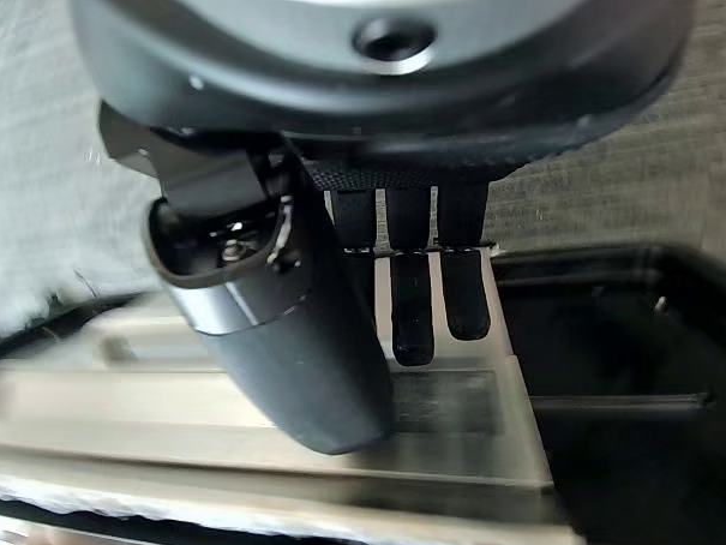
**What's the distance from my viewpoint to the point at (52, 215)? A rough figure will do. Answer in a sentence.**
The point at (52, 215) has a depth from the camera of 82 cm.

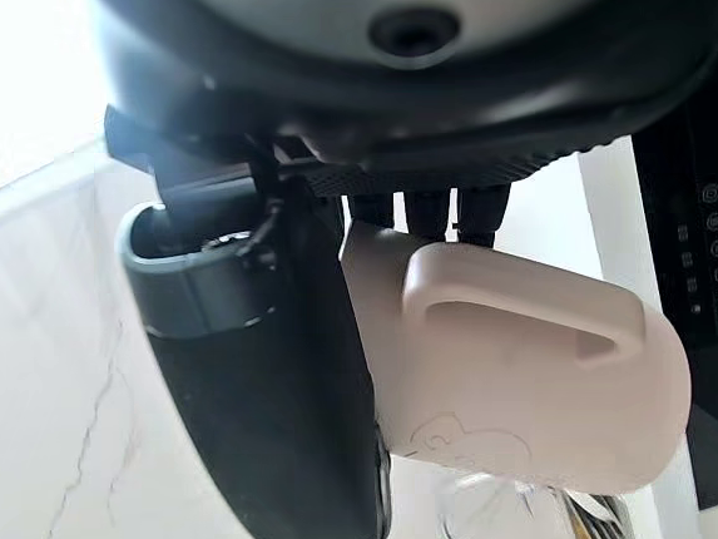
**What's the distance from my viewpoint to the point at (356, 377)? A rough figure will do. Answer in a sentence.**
The point at (356, 377) has a depth from the camera of 7 cm.

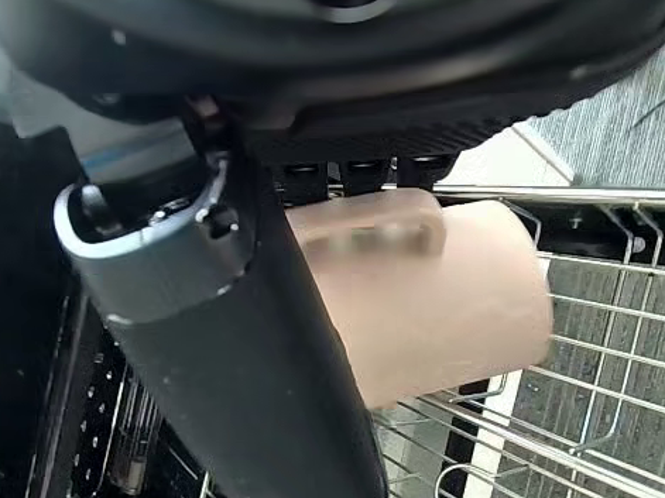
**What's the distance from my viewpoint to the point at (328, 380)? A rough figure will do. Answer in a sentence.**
The point at (328, 380) has a depth from the camera of 7 cm.

